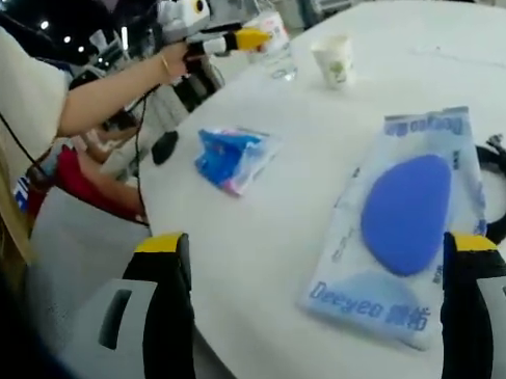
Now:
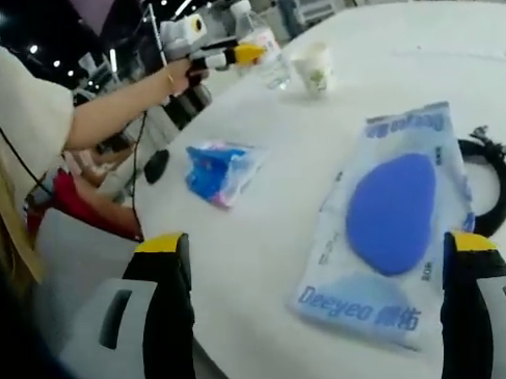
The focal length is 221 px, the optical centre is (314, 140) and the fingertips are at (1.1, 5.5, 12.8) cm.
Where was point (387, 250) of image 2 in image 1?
[401, 250]
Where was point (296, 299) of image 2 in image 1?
[307, 294]
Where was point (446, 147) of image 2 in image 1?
[463, 152]
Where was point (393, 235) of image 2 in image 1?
[407, 235]
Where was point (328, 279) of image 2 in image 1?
[342, 276]
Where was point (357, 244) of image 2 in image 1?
[372, 242]
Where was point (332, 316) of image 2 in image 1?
[345, 313]
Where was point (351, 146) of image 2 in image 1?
[369, 143]
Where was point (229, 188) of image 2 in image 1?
[241, 175]
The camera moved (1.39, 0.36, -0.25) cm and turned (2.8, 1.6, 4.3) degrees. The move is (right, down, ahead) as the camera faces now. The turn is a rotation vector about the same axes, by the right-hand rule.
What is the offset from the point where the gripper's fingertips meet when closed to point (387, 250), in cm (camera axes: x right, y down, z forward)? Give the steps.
Same point in image 1: (401, 250)
Lens distortion: too large to triangulate
Estimated depth ≈ 14.2 cm
Right of the camera ≈ 5.4 cm
Down from the camera ≈ 8.2 cm
From the fingertips = (right, down, depth) - fingertips = (5.4, 8.2, 14.2) - (1.1, 5.5, 12.8) = (4.3, 2.7, 1.4) cm
If I closed now, would that point be between the fingertips? no
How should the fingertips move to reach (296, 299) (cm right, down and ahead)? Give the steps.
Same point in image 1: (307, 294)
Lens distortion: too large to triangulate
Estimated depth ≈ 13.6 cm
Right of the camera ≈ -1.4 cm
Down from the camera ≈ 12.2 cm
From the fingertips = (right, down, depth) - fingertips = (-1.4, 12.2, 13.6) - (1.1, 5.5, 12.8) = (-2.5, 6.7, 0.8) cm
If I closed now, would that point be between the fingertips? no
